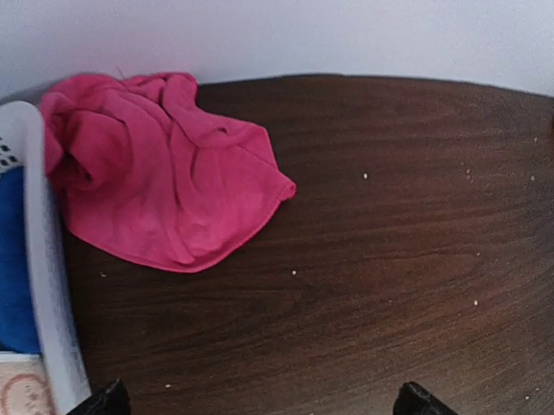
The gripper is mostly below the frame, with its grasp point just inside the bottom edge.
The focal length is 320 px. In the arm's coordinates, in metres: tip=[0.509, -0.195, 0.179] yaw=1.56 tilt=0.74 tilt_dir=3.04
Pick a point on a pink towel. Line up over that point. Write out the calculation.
Pink towel: at (166, 184)
Going straight down, the gripper lands at: (245, 364)
Error right in the picture ~ -0.069 m
Error up in the picture ~ 0.143 m
Picture right, in the arm's axes = (cos(yaw), sin(yaw)) = (cos(1.56), sin(1.56)) = (0.011, 1.000)
Picture up, in the arm's axes = (-sin(yaw), cos(yaw)) = (-1.000, 0.011)
Move = error right * picture right + error up * picture up = -0.069 * (0.011, 1.000) + 0.143 * (-1.000, 0.011) = (-0.144, -0.067) m
Goal = tip + move = (0.509, -0.195) + (-0.144, -0.067) = (0.365, -0.262) m
Distance to move = sqrt((-0.144)**2 + (-0.067)**2) = 0.159 m
Already lined up (within 0.02 m)? 0.159 >= 0.02, so no
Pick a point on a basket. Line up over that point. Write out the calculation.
Basket: at (0, 139)
Going straight down, the gripper lands at: (245, 364)
Error right in the picture ~ -0.204 m
Error up in the picture ~ 0.156 m
Picture right, in the arm's axes = (cos(yaw), sin(yaw)) = (cos(1.56), sin(1.56)) = (0.011, 1.000)
Picture up, in the arm's axes = (-sin(yaw), cos(yaw)) = (-1.000, 0.011)
Move = error right * picture right + error up * picture up = -0.204 * (0.011, 1.000) + 0.156 * (-1.000, 0.011) = (-0.158, -0.202) m
Goal = tip + move = (0.509, -0.195) + (-0.158, -0.202) = (0.351, -0.397) m
Distance to move = sqrt((-0.158)**2 + (-0.202)**2) = 0.256 m
Already lined up (within 0.02 m)? 0.256 >= 0.02, so no
